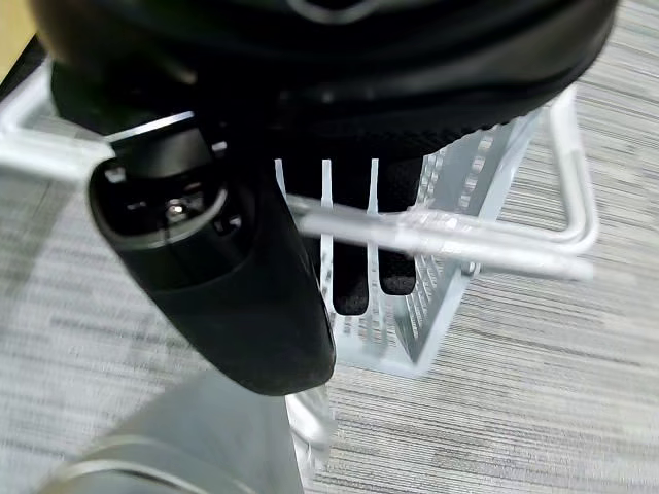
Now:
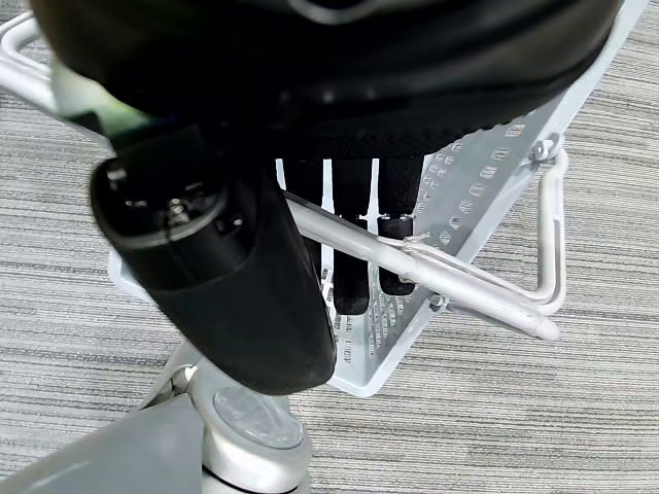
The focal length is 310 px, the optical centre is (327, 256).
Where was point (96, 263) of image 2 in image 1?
hidden
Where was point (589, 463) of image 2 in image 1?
[531, 474]
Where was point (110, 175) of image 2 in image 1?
on the gripper
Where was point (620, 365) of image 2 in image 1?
[551, 388]
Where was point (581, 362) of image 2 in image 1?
[518, 382]
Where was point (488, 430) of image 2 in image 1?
[443, 435]
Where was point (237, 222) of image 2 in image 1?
on the gripper
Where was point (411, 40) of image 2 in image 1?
on the gripper
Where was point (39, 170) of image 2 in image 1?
hidden
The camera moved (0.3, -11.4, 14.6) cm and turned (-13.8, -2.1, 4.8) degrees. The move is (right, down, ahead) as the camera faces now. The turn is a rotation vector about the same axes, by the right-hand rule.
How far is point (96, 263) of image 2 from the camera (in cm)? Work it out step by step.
Match in image 1: hidden, so can't triangulate
Estimated depth ≈ 53.0 cm
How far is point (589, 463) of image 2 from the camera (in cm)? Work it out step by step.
Match in image 1: (531, 474)
Lens distortion: small
Corrected for the turn = (531, 474) rotated by (13.8, 2.1, -4.8) degrees = (535, 365)
Disparity in y = 365 - 463 = -98 px
Pixels from centre = 365 - 256 = 109 px
Depth = (focal length * move down - pixels from centre * move ahead) / disparity = (310 * (-11.4) - 109 * 14.6) / (-98) = (-3534 - 1591.4) / (-98) = -5125.4 / (-98) = 52.3 cm
